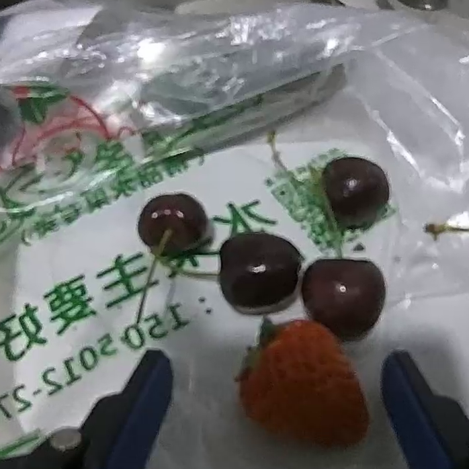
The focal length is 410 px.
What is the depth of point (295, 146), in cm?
19.5
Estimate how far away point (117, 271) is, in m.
0.156
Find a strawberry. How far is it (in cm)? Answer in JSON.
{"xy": [301, 390], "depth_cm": 10.2}
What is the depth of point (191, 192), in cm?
18.0
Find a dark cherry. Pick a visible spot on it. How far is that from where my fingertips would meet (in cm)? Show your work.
Where the fingertips would meet: at (274, 363), depth: about 13.1 cm
Dark cherry: at (342, 290), depth: about 12.5 cm
Forward = object depth - fingertip depth = 12.5 - 13.1 = -0.6 cm
Right of the fingertips: about 2.1 cm
Down from the fingertips: about -2.4 cm
Total distance = sqrt(forward^2 + right^2 + down^2) = sqrt((-0.6)^2 + 2.1^2 + (-2.4)^2) = 3.2 cm
